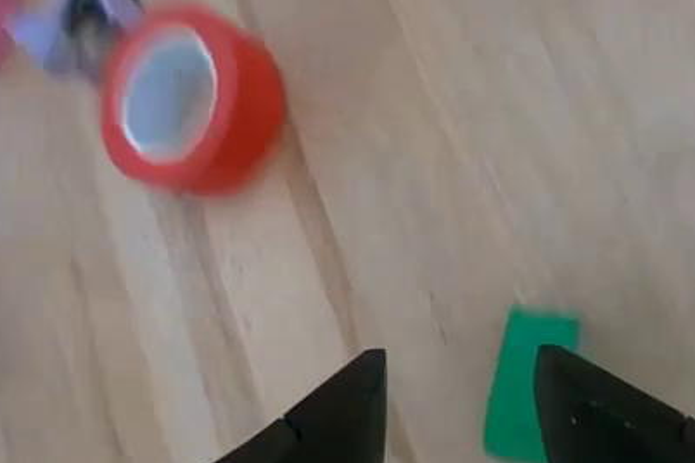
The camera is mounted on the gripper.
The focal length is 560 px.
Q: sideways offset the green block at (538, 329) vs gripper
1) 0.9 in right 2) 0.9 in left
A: 1) 0.9 in right
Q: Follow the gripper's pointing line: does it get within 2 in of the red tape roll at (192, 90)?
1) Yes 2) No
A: 2) No
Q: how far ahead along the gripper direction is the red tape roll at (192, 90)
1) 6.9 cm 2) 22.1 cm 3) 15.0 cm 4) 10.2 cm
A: 4) 10.2 cm
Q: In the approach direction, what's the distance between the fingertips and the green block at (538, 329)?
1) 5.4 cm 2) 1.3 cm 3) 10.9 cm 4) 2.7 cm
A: 4) 2.7 cm
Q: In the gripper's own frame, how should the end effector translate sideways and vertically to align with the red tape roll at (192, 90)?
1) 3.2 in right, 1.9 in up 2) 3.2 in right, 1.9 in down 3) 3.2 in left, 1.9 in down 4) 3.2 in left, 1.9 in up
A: 4) 3.2 in left, 1.9 in up
